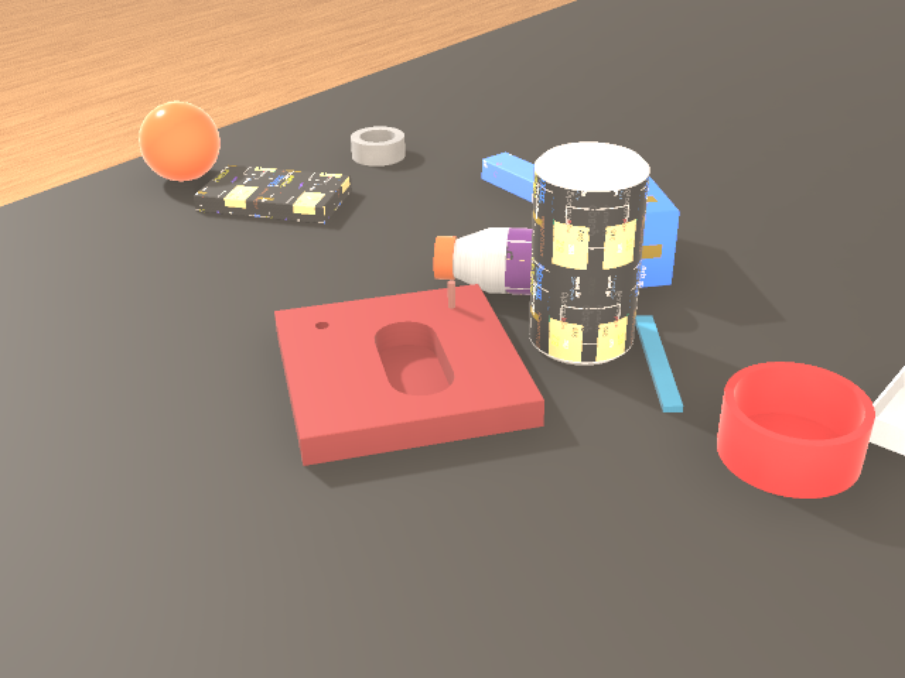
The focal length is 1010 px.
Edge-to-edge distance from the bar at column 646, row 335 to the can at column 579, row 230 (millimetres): 5 millimeters
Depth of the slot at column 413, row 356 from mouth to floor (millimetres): 17 millimeters
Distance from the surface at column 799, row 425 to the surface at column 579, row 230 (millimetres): 163 millimeters
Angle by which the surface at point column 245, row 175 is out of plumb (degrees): 90°
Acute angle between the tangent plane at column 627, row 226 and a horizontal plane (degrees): 90°
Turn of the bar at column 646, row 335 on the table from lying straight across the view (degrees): 90°
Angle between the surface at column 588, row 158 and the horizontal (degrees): 0°
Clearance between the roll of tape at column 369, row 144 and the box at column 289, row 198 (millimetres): 57 millimeters
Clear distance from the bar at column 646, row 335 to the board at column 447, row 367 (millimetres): 70 millimeters
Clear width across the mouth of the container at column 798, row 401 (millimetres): 66 millimeters
